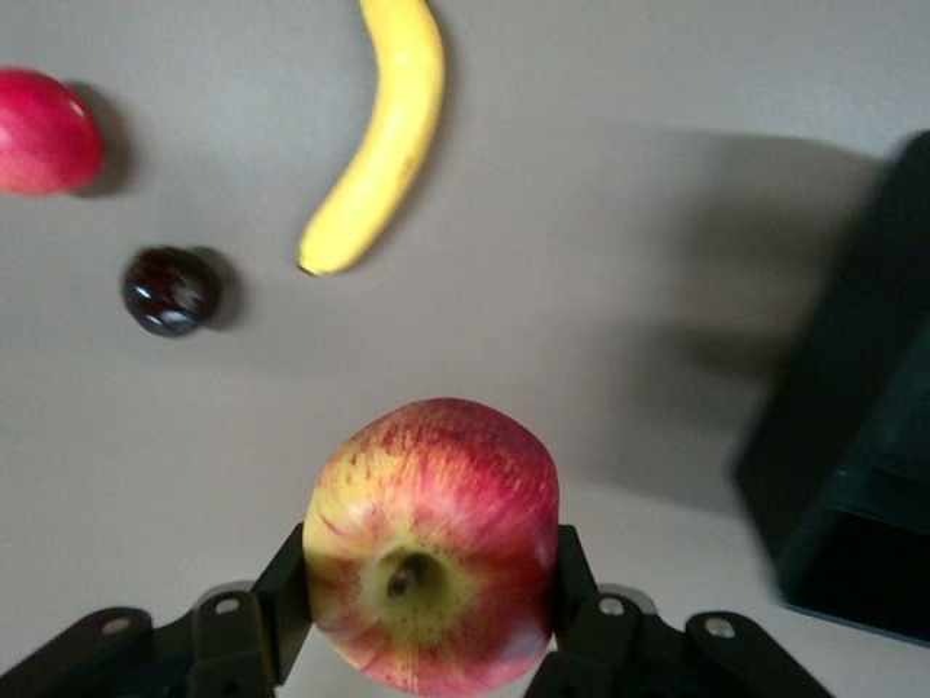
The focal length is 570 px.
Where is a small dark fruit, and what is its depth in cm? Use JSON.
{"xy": [170, 290], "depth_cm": 36.2}
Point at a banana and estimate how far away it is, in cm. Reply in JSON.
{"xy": [381, 138], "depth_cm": 32.8}
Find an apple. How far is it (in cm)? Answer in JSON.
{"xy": [432, 546], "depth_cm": 12.2}
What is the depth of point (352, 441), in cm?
14.0
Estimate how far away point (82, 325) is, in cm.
43.0
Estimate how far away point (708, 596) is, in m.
0.45
